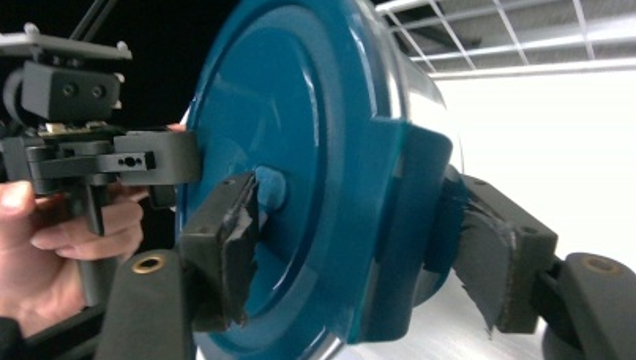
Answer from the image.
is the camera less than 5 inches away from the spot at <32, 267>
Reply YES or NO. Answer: NO
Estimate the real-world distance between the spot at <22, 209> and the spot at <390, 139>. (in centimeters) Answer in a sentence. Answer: Measured in 3D, the distance from the spot at <22, 209> to the spot at <390, 139> is 19.1 centimeters.
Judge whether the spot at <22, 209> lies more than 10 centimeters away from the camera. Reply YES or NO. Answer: YES
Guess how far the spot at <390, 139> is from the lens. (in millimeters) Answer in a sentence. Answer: The range from the camera to the spot at <390, 139> is 68 millimeters.
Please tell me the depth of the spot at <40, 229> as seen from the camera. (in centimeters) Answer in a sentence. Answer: In camera coordinates, the spot at <40, 229> has a depth of 19.8 centimeters.
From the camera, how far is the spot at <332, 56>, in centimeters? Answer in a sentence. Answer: The spot at <332, 56> lies at roughly 8.7 centimeters from the camera.
